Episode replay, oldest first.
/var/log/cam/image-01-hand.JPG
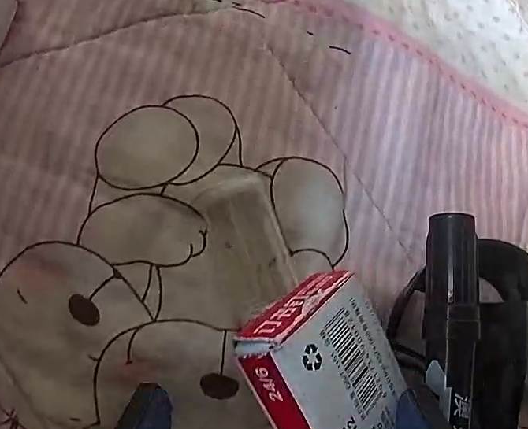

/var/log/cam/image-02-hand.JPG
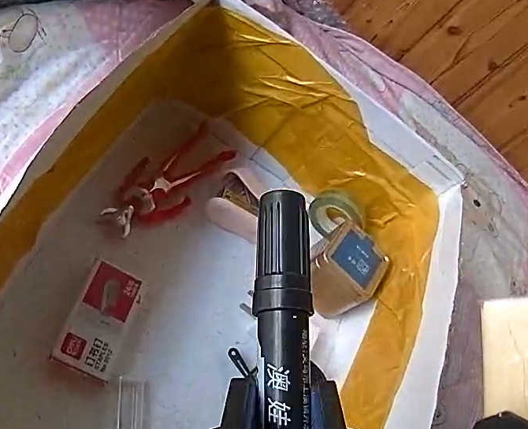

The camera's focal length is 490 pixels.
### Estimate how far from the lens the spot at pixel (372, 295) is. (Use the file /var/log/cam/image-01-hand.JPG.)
Close to 14.2 cm.

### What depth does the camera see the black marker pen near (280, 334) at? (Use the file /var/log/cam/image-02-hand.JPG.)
I'd estimate 11.9 cm.

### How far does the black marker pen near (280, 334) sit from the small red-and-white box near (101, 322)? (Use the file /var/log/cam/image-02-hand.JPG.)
About 18.6 cm apart.

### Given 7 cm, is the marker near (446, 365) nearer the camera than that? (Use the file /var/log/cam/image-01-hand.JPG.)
no

